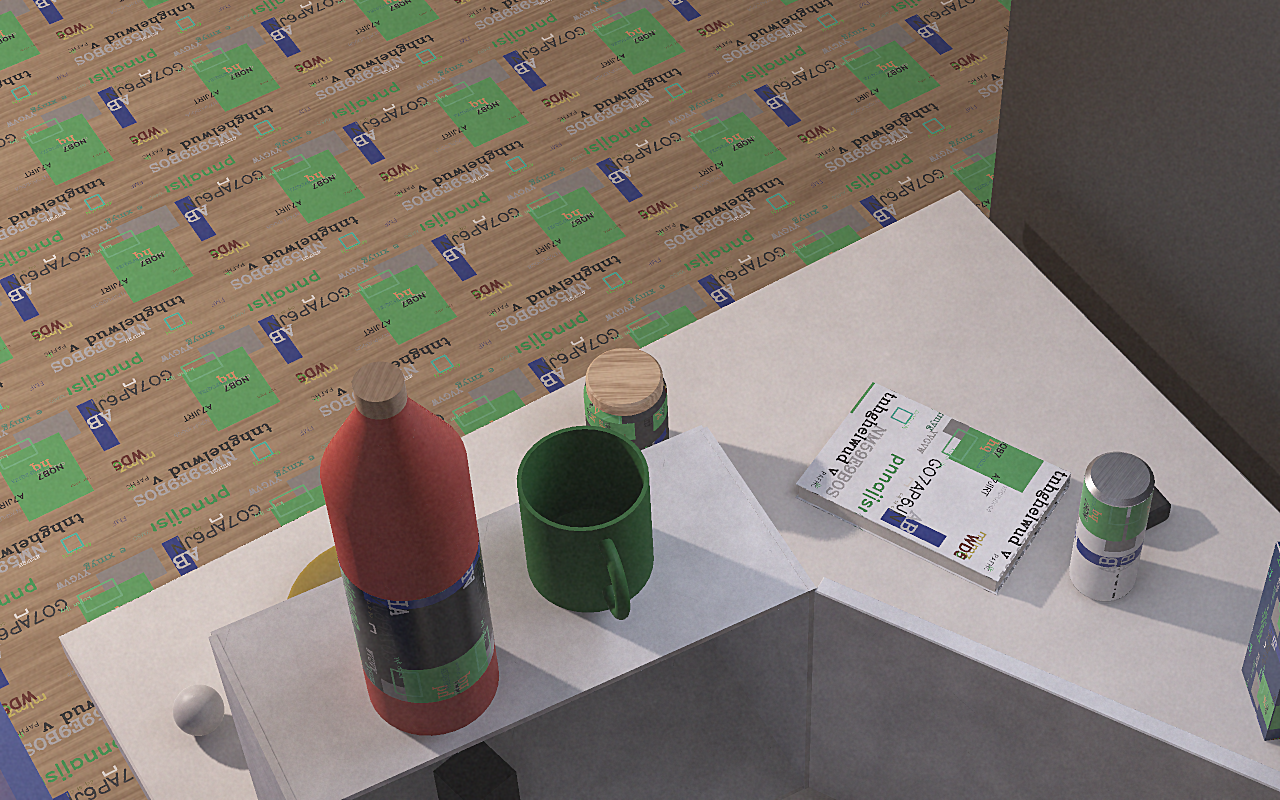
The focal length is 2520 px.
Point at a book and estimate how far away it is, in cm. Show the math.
Location: (934, 487)
Endpoints: (832, 436), (1035, 535)
Size in pixels = √((1035 - 832)² + (535 - 436)²) = 226 px
True size ≈ 18.9 cm
Distance from the camera = focal length × true size / size in pixels = 2520 × 18.9 / 226 = 210.7 cm
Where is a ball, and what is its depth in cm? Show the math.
Location: (198, 710)
Endpoints: (180, 692), (216, 727)
Size in pixels = √((216 - 180)² + (727 - 692)²) = 50 px
True size ≈ 3.9 cm
Distance from the camera = focal length × true size / size in pixels = 2520 × 3.9 / 50 = 196.6 cm
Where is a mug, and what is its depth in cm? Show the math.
Location: (586, 495)
Endpoints: (580, 426), (590, 612)
Size in pixels = √((590 - 580)² + (612 - 426)²) = 186 px
True size ≈ 12.6 cm
Distance from the camera = focal length × true size / size in pixels = 2520 × 12.6 / 186 = 170.7 cm
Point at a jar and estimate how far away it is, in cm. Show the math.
Location: (628, 396)
Endpoints: (584, 401), (666, 397)
Size in pixels = √((666 - 584)² + (401 - 397)²) = 82 px
True size ≈ 6.7 cm
Distance from the camera = focal length × true size / size in pixels = 2520 × 6.7 / 82 = 205.9 cm
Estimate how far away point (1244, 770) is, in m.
1.61
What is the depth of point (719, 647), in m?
1.98
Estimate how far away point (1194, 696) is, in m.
1.95
